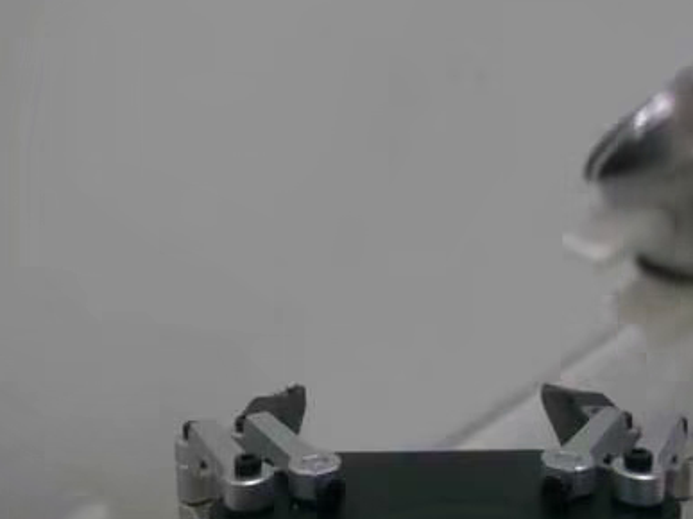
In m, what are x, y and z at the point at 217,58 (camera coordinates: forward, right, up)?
(0.644, -0.137, 0.216)

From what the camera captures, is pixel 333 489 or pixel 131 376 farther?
pixel 131 376

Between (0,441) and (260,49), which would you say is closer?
(260,49)

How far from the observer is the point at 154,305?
2.253 feet

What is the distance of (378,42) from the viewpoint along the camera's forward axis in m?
0.630

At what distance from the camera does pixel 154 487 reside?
2.365ft

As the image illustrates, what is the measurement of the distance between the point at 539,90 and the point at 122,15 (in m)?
0.455

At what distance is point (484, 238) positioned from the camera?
65.6 centimetres

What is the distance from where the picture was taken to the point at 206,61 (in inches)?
25.42

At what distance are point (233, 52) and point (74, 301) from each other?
1.088 feet

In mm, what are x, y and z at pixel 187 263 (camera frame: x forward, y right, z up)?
(678, -178, -5)

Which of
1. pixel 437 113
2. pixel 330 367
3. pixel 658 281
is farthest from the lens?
pixel 330 367

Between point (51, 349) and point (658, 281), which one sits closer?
point (658, 281)

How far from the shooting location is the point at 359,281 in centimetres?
67.1

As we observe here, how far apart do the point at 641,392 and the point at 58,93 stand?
0.671 meters

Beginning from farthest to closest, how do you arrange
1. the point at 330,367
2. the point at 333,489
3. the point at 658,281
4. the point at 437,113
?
the point at 330,367 > the point at 437,113 > the point at 658,281 > the point at 333,489

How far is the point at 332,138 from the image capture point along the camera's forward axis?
64.9 cm

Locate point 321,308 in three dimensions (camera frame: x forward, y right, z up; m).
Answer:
(0.678, -0.027, -0.056)

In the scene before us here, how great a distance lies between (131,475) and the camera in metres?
0.720

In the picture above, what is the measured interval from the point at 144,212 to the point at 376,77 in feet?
0.971

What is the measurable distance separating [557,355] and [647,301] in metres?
0.323

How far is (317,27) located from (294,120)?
10.1 cm

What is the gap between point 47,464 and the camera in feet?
2.372
